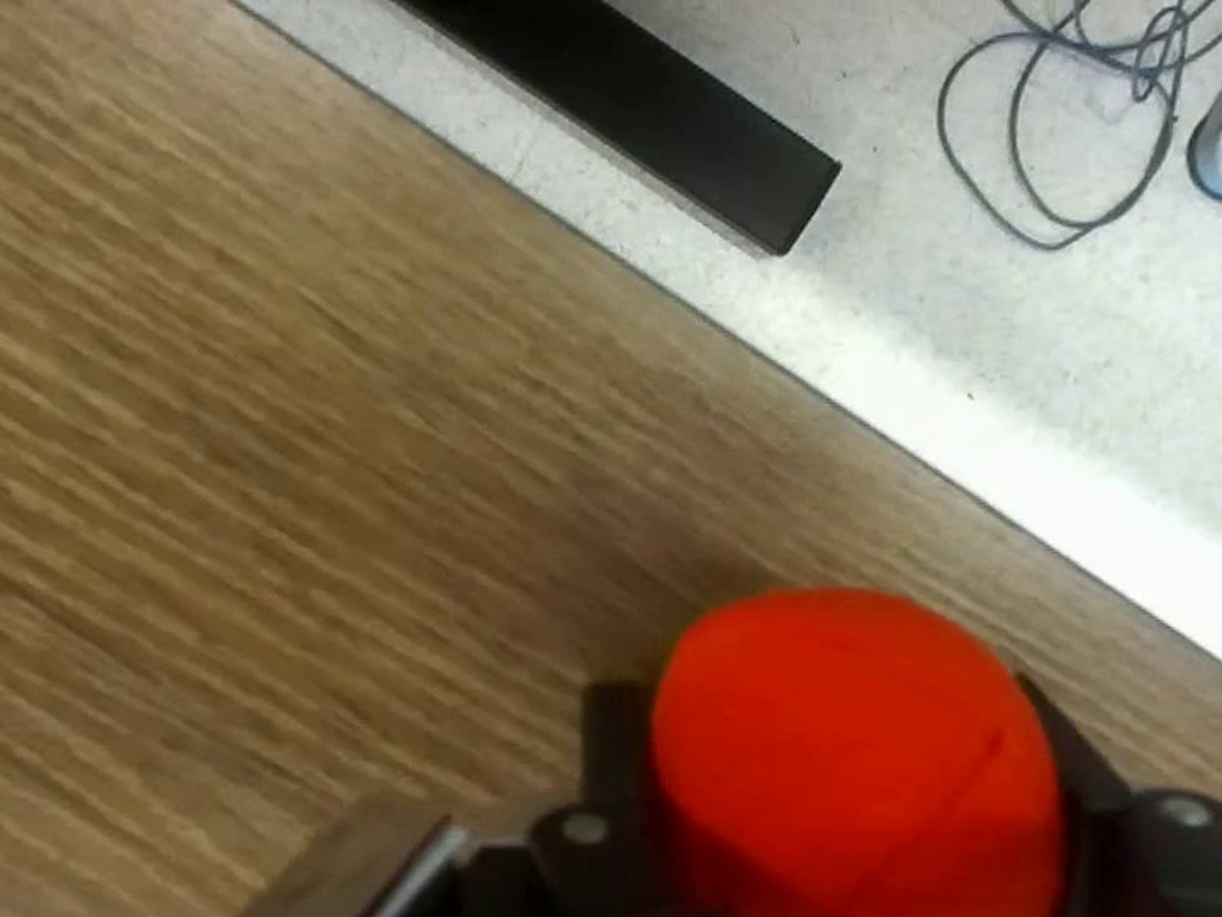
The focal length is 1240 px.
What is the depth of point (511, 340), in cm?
15.9
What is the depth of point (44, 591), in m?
0.16
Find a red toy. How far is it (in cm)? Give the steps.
Pixel: (861, 817)
Edge pixels: (665, 818), (1062, 803)
Size in pixels = √((1062 - 665)² + (818 - 803)²) = 397 px
Actual size ≈ 4.2 cm
Depth = focal length · actual size / size in pixels = 1240 · 4.2 / 397 = 13.1 cm
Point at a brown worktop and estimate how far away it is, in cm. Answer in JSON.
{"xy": [63, 427], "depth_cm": 15.7}
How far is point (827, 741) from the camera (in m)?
0.13
